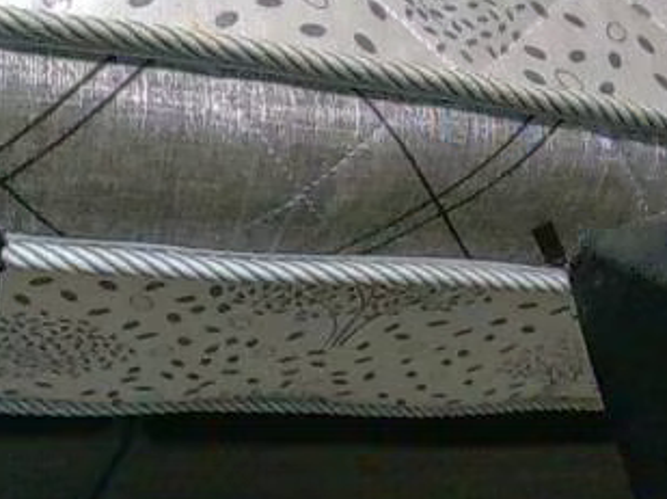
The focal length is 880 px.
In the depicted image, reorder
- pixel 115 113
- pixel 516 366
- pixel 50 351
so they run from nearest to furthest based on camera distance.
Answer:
pixel 115 113 → pixel 50 351 → pixel 516 366

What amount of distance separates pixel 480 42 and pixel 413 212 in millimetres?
65

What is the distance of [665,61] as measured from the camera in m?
0.35

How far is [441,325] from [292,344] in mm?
61

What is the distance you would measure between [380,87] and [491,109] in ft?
0.14

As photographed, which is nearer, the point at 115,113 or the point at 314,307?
the point at 115,113

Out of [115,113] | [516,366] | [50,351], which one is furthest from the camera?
[516,366]

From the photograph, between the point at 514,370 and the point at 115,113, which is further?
the point at 514,370

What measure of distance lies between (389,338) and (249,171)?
12.7 cm

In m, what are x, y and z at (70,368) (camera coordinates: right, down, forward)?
(-0.107, 0.048, 0.351)

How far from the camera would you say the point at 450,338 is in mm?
382

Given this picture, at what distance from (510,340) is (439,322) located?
0.149 ft

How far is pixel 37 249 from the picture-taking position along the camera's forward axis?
26.7 cm

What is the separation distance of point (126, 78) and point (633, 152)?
183 millimetres

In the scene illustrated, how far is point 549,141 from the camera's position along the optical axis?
12.28 inches

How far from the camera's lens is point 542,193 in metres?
0.32

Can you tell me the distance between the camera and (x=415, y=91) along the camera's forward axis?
0.29 meters

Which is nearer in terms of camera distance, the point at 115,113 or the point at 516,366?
the point at 115,113

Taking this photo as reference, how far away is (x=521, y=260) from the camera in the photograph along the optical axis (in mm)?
341

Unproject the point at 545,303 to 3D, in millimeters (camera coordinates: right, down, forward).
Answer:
(83, 21, 368)

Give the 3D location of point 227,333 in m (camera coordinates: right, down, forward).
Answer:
(-0.041, 0.033, 0.343)

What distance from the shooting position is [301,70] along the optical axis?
0.27 metres

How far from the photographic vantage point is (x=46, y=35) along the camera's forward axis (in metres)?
0.24
